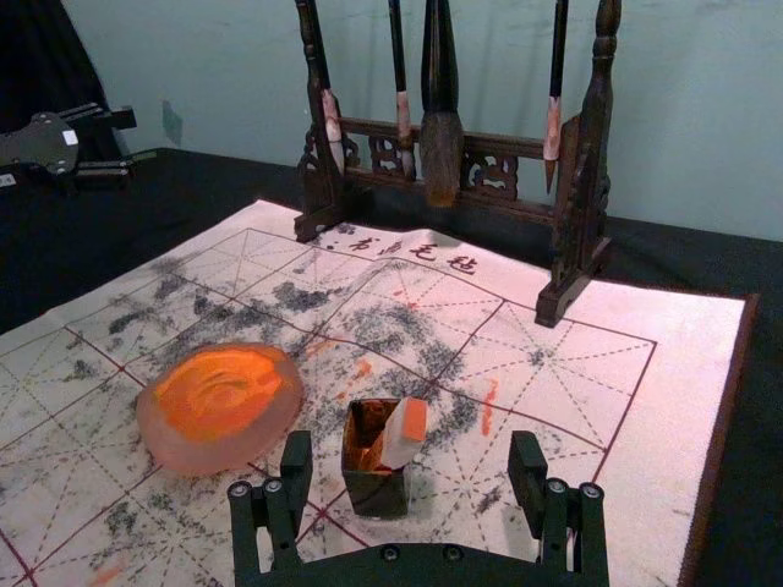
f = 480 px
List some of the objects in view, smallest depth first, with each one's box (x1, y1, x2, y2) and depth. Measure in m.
white orange eraser: [380, 397, 427, 470]; 0.180 m
dark wooden brush stand: [341, 399, 409, 519]; 0.205 m
white calligraphy felt mat: [0, 202, 749, 587]; 0.260 m
orange paint dish: [137, 344, 303, 476]; 0.276 m
calligraphy brush: [543, 0, 569, 193]; 0.292 m
dark wooden brush stand: [295, 0, 622, 328]; 0.304 m
calligraphy brush: [420, 0, 464, 207]; 0.328 m
calligraphy brush: [389, 0, 415, 181]; 0.357 m
calligraphy brush: [307, 0, 345, 174]; 0.409 m

